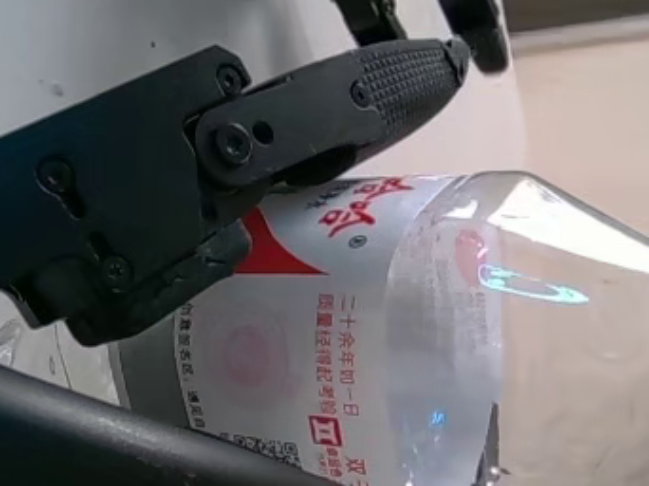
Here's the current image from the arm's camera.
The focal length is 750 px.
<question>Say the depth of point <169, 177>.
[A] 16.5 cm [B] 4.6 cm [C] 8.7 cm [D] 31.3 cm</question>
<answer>C</answer>
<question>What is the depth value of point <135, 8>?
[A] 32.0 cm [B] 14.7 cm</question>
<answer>A</answer>
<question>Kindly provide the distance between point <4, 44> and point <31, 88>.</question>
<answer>1.6 cm</answer>
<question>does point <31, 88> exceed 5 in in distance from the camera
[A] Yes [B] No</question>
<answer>A</answer>
